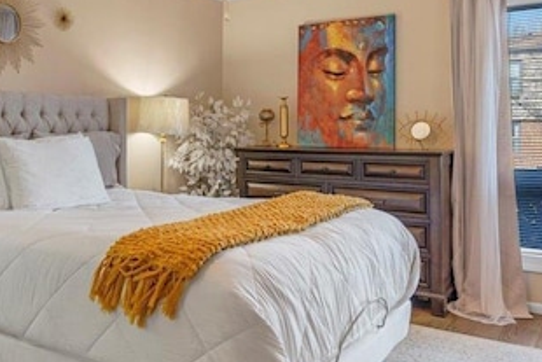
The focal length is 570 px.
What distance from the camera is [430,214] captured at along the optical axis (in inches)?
169

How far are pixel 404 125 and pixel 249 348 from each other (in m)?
3.38

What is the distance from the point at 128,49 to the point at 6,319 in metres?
2.75

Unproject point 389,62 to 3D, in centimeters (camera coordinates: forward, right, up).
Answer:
(482, 93, 98)

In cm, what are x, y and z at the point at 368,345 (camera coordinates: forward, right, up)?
(268, 39, -70)

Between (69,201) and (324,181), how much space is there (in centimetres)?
211

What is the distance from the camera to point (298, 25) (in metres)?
5.21

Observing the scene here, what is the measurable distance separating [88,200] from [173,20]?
7.65 feet

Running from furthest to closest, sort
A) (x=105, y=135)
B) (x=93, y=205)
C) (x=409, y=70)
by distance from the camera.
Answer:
(x=409, y=70), (x=105, y=135), (x=93, y=205)

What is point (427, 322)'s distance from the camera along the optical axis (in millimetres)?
4179

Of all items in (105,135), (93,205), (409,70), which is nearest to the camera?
(93,205)

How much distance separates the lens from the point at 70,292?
2080mm

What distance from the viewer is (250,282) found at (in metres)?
1.87

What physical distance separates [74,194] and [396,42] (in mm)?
2915

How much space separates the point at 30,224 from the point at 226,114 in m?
3.12

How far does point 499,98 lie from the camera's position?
4349mm

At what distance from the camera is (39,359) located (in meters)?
2.23

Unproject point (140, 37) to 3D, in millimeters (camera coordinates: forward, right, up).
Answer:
(4588, -1083, 1197)

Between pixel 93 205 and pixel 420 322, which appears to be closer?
pixel 93 205

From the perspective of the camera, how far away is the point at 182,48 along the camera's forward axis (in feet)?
16.7

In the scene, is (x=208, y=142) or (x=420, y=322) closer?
(x=420, y=322)

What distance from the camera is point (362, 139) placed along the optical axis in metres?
4.98
